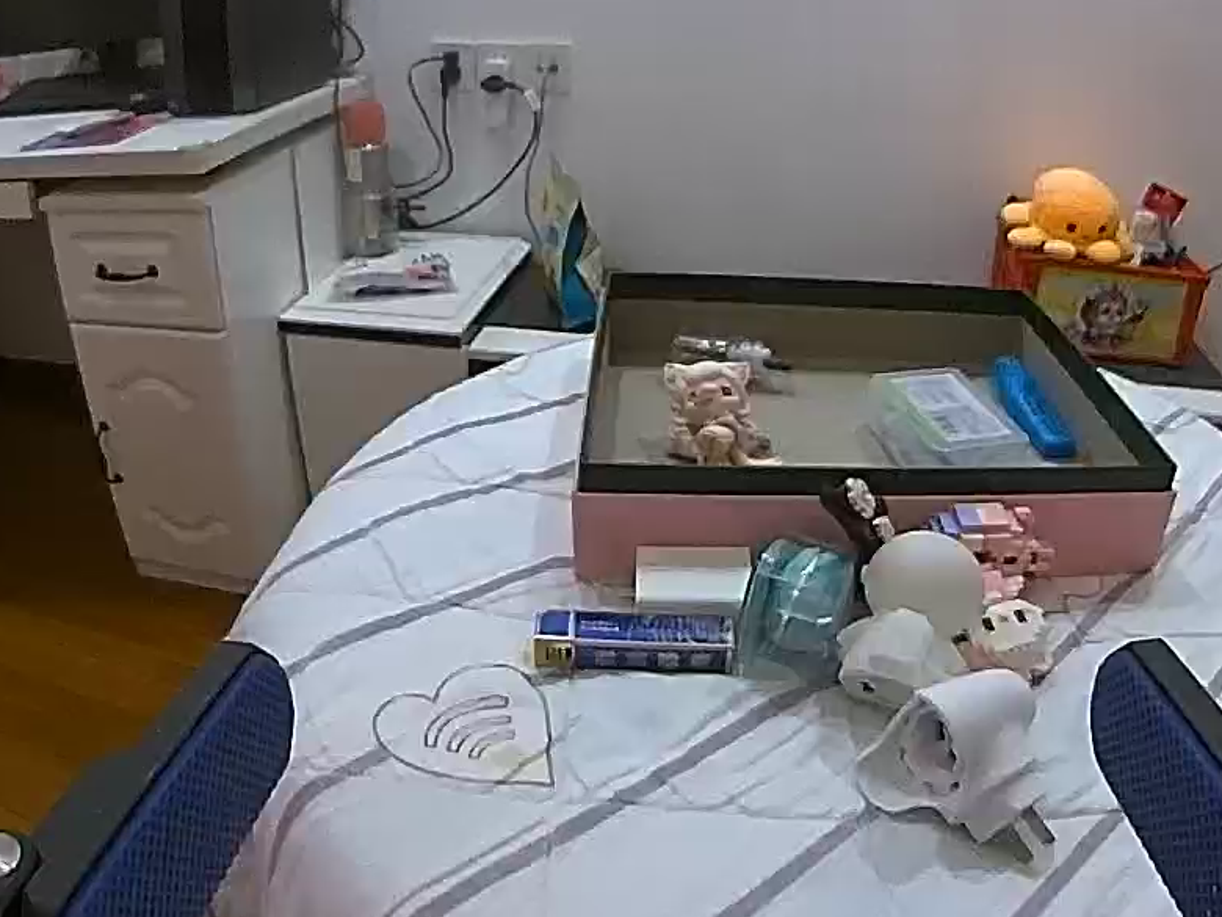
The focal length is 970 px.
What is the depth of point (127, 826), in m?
0.070
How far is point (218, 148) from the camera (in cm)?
113.7
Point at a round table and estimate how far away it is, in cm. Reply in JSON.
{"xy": [708, 906], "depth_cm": 26.6}
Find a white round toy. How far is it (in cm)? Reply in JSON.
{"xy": [920, 585], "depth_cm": 34.6}
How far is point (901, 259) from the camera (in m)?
1.608
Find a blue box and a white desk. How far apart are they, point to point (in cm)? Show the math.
Blue box: at (633, 640), depth ≈ 36.5 cm
White desk: at (82, 185), depth ≈ 113.1 cm
Difference in the image plane ≈ 88.4 cm
Depth difference = 113.1 - 36.5 = 76.6 cm
Total distance = sqrt(difference in the image plane^2 + depth difference^2) = sqrt(88.4^2 + 76.6^2) = 117.0 cm
